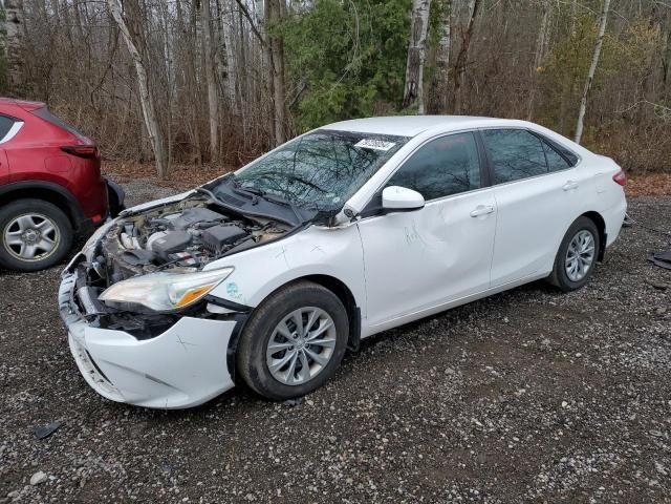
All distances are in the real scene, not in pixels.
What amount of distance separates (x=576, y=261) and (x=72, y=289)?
412cm

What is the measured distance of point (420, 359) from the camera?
11.8 ft

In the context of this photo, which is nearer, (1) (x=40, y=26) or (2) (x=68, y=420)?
(2) (x=68, y=420)

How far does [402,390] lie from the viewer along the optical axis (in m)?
3.23

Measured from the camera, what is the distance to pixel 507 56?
1300 cm

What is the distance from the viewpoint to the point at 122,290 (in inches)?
109

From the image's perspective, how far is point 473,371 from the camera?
346cm

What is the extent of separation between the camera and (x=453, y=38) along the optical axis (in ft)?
39.4

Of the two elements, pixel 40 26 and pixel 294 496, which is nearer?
pixel 294 496

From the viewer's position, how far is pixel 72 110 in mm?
12008

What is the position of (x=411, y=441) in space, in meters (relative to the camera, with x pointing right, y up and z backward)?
(0.42, -1.04, -2.79)

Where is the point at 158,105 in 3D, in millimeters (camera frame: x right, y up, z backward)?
(-3787, 3135, -10914)

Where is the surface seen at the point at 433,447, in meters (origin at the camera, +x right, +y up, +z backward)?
(0.53, -1.06, -2.75)

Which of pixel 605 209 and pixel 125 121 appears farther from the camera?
pixel 125 121

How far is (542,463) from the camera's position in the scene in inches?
104

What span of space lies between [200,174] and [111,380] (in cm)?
833

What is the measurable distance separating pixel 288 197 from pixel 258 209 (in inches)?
9.0

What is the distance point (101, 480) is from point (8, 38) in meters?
12.6

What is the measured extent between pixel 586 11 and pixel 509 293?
25.2 feet

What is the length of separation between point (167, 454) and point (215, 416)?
0.36 meters

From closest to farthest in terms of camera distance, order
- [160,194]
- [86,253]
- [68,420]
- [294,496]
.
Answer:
1. [294,496]
2. [68,420]
3. [86,253]
4. [160,194]

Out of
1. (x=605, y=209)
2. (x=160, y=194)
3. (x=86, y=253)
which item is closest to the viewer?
(x=86, y=253)

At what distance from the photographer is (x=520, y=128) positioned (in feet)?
13.9
